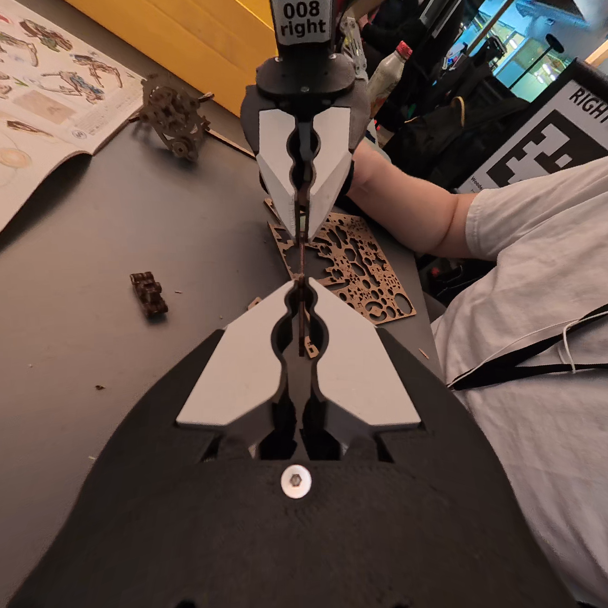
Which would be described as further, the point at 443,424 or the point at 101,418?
the point at 101,418

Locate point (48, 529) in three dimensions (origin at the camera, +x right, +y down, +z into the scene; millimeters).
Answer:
(-107, 95, 107)

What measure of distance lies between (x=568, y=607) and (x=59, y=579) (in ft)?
0.266

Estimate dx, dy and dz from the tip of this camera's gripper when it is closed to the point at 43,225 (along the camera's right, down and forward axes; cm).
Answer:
(-16.5, -3.5, 0.9)

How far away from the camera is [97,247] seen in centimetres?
17.2

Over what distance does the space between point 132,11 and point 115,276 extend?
0.319m

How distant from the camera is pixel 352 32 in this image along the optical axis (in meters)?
1.017

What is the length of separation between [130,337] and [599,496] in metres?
0.343

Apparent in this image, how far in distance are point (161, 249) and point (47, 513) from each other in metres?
0.158

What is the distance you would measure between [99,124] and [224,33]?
0.573 ft

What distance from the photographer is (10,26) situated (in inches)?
8.73

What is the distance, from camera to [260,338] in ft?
0.301

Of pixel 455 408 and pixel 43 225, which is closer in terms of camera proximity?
pixel 455 408

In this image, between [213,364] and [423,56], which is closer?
[213,364]

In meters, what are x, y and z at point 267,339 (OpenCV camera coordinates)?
(-0.013, 0.013, 0.091)

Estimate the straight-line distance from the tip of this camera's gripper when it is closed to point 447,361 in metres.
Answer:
0.263

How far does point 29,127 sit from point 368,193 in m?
0.320

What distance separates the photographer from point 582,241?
0.863 ft

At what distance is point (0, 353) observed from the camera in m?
0.125

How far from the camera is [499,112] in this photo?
0.894 metres

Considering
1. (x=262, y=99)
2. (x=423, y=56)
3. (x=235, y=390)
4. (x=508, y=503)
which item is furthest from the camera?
(x=423, y=56)

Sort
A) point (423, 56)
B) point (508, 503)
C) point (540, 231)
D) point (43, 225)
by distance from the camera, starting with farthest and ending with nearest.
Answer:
point (423, 56)
point (540, 231)
point (43, 225)
point (508, 503)

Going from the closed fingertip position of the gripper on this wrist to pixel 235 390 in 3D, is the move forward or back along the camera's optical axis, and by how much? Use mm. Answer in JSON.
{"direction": "back", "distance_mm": 80}

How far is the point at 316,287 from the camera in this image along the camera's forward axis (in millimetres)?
122

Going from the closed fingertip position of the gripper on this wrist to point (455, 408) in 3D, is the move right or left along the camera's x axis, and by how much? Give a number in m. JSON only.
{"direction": "right", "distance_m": 0.041}

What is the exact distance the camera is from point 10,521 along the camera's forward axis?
0.103 metres

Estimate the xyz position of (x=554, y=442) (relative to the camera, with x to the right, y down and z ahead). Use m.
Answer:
(0.209, 0.116, 0.213)
